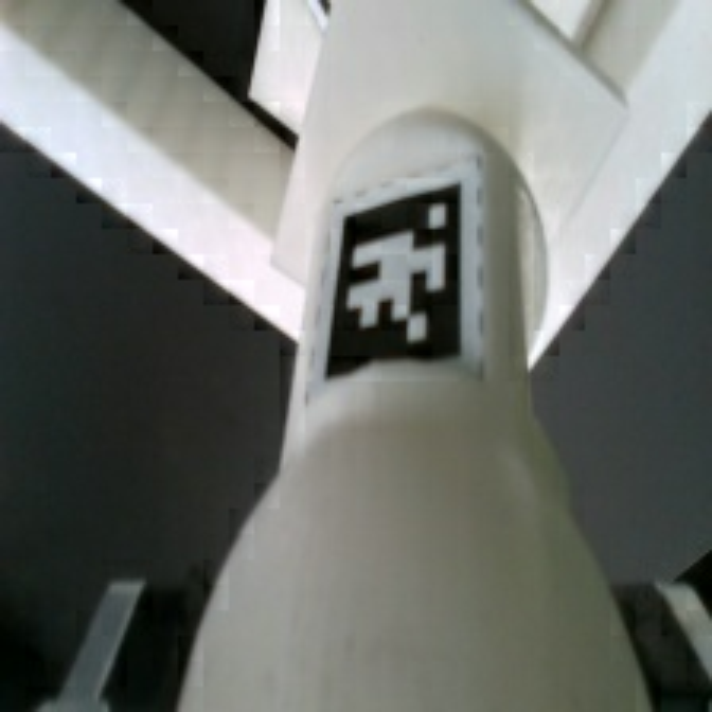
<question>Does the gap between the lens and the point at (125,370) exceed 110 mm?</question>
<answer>yes</answer>
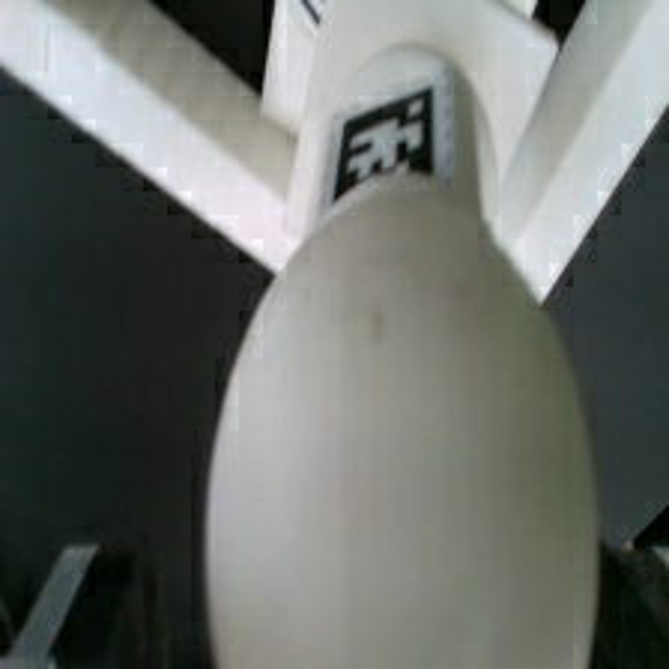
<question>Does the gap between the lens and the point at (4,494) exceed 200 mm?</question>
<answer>yes</answer>
